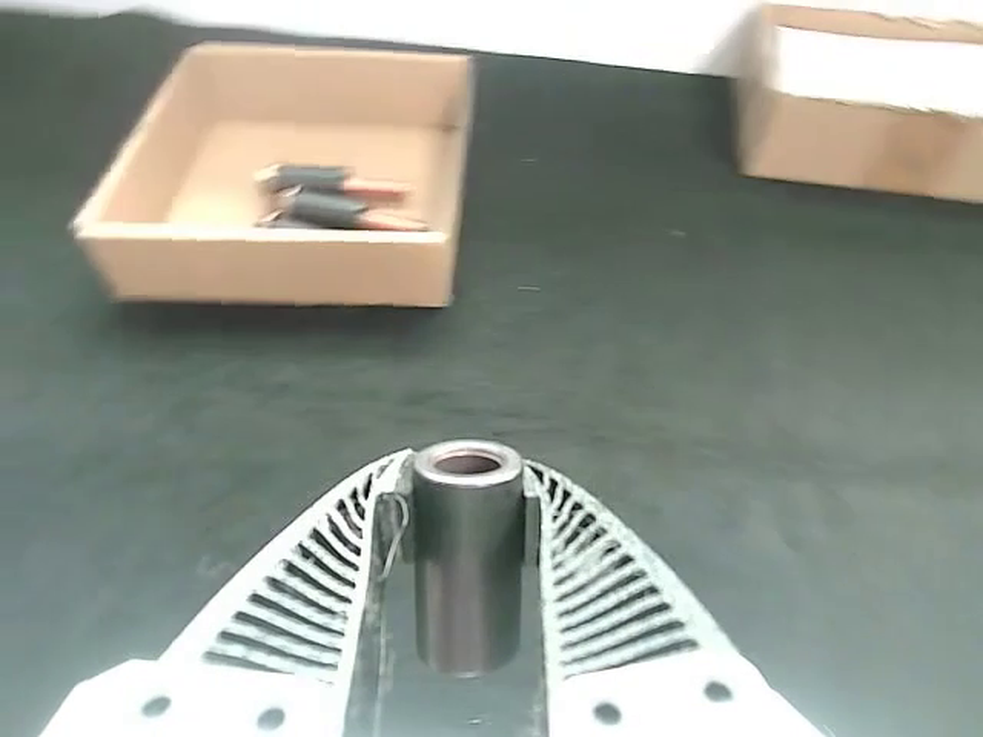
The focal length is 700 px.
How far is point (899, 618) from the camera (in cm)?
24.0
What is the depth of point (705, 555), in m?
0.255
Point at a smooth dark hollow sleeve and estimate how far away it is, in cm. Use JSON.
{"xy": [464, 576], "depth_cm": 12.1}
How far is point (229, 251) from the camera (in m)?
0.298
